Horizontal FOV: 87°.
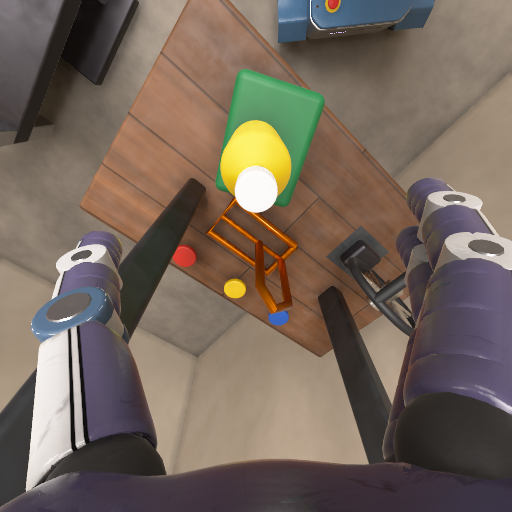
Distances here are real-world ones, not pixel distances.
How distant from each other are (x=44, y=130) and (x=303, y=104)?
4.314 feet

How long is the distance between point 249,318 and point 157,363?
0.707 meters

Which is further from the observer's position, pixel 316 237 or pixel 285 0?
pixel 285 0

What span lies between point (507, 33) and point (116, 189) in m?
1.609

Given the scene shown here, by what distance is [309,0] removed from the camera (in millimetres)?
853

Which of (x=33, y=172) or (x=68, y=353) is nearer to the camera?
(x=68, y=353)

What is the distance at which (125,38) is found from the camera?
1093 mm

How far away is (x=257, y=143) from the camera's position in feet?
0.764

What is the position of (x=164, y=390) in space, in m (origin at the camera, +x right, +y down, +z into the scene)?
(-0.590, 0.868, 1.730)

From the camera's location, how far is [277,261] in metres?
0.649

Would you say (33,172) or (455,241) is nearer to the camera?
(455,241)

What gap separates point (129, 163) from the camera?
0.553m

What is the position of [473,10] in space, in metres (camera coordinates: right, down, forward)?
(0.854, -0.964, 1.053)

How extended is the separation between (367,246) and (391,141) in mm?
951

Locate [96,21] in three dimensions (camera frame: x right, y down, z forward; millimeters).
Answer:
(-611, -898, 1027)

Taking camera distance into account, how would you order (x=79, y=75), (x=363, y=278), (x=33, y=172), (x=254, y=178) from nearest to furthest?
(x=254, y=178)
(x=363, y=278)
(x=79, y=75)
(x=33, y=172)

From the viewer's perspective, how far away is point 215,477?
1.36 inches

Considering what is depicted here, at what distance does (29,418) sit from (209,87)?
1.713ft

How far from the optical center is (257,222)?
24.47 inches

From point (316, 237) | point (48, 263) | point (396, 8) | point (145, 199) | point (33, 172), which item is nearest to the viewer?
point (145, 199)

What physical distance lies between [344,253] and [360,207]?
115 mm

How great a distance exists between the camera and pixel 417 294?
3.73 inches

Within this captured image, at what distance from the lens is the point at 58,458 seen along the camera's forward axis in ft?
0.151
